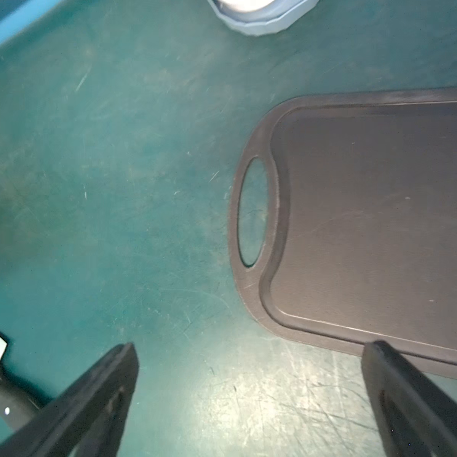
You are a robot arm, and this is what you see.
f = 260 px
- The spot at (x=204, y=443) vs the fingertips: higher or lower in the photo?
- lower
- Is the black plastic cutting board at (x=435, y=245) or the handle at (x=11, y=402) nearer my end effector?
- the black plastic cutting board
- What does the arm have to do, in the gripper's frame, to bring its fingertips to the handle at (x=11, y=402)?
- left: 11.2 inches, then down: 9.1 inches, then forward: 4.8 inches
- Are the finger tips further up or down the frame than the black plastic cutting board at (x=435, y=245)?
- down
